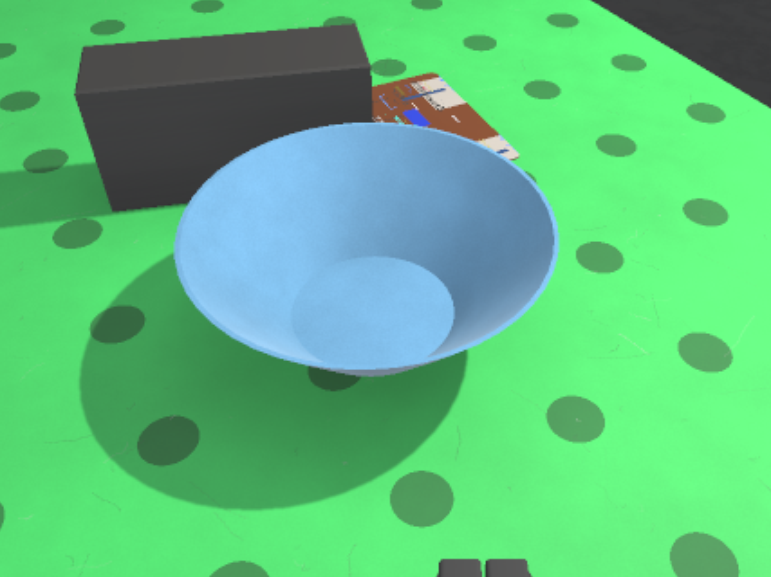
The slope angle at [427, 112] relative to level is 0°.
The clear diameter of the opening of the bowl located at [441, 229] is 12.1 cm.
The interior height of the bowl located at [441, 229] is 4.0 cm.
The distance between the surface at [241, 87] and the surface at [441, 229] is 9.4 cm.
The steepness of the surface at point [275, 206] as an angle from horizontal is 52°.
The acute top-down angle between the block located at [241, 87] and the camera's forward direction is 81°.
